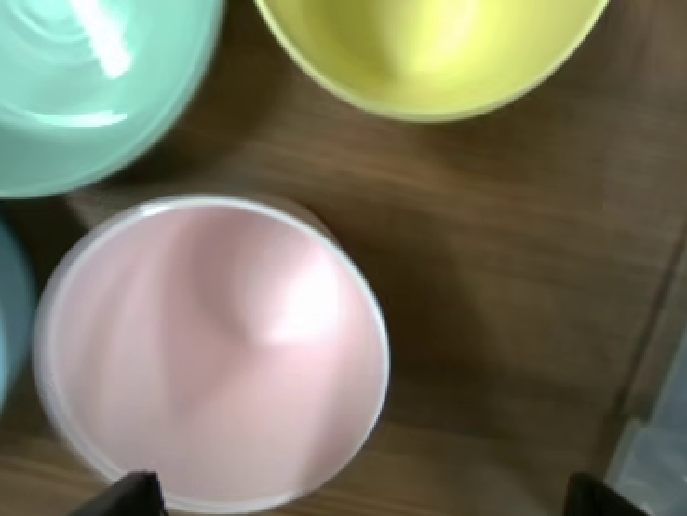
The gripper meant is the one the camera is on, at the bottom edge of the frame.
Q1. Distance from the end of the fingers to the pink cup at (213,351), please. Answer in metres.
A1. 0.122 metres

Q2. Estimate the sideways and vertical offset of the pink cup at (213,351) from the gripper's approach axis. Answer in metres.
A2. Left 0.052 metres and down 0.037 metres

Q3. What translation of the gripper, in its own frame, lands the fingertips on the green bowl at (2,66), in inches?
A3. Left 4.5 inches, up 2.0 inches and forward 5.2 inches

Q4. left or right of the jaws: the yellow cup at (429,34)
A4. Right

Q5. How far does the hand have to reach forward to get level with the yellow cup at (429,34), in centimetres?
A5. 13.8 centimetres

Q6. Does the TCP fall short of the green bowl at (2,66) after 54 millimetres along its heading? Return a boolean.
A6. True

